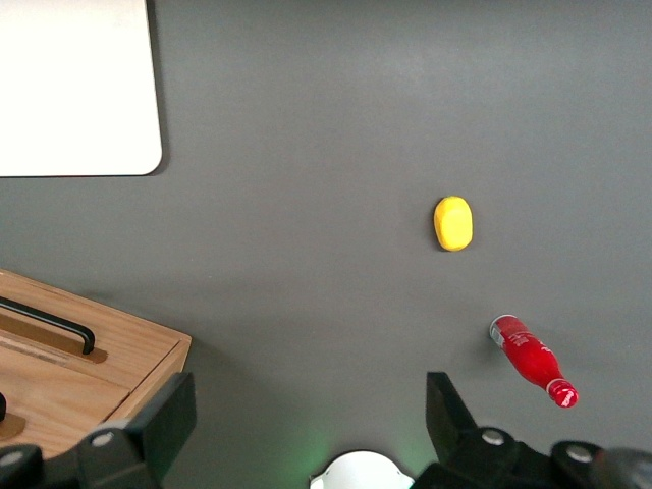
In the real world, how wide is the coke bottle? Measure in m. Digits only. 0.051
